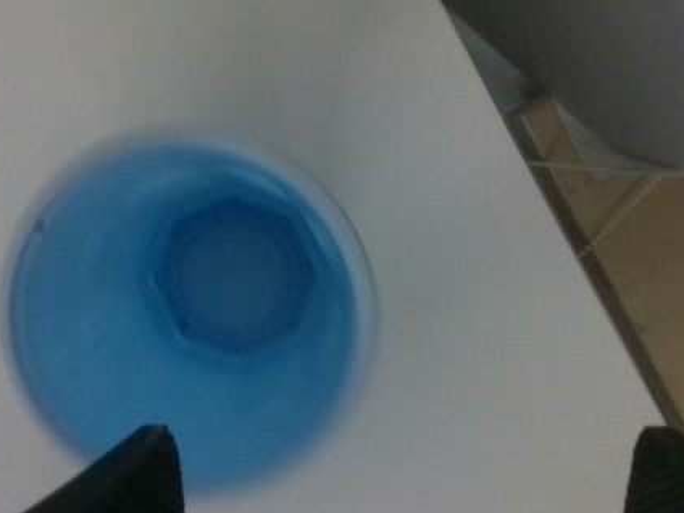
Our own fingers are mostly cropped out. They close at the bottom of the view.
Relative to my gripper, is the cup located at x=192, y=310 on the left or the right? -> left
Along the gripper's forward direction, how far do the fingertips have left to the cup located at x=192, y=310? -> 9.6 cm
